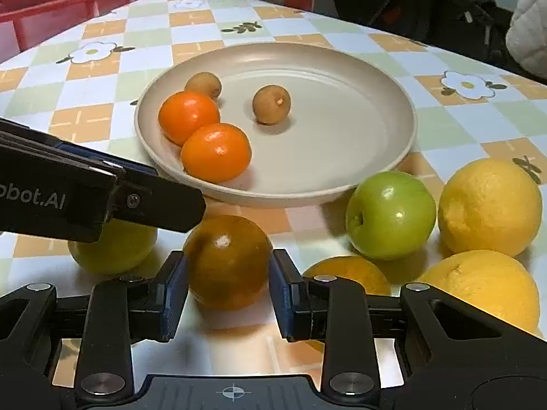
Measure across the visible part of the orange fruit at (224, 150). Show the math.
True size ≈ 4.1 cm
Opposite edges: (183, 164), (249, 142)
Size in pixels = √((249 − 183)² + (164 − 142)²) = 70 px
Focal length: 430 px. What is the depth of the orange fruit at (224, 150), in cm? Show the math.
Distance from the camera = focal length × true size ÷ size in pixels = 430 × 4.1 ÷ 70 = 25.2 cm
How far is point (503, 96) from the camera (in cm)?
34.3
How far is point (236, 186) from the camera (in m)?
0.261
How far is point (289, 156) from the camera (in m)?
0.281
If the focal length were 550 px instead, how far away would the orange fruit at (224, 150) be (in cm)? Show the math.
Distance from the camera = focal length × true size ÷ size in pixels = 550 × 4.1 ÷ 70 = 32.2 cm
